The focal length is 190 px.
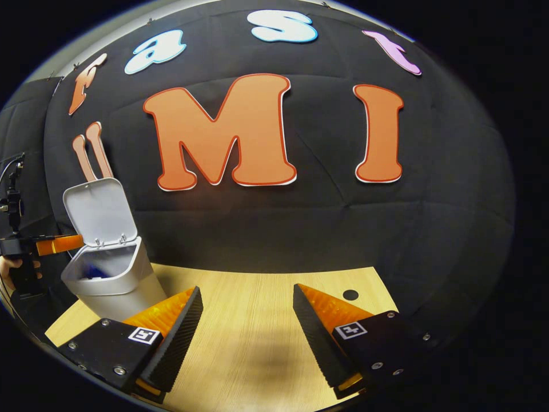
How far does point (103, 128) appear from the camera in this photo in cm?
41.2

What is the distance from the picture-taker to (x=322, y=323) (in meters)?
0.088

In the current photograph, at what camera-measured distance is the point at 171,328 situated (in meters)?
0.072

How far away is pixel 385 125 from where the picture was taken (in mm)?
463

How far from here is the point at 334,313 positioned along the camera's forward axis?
9.8cm

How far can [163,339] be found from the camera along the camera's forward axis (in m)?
0.059

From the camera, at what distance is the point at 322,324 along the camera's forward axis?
87 millimetres

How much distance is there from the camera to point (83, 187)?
325 mm
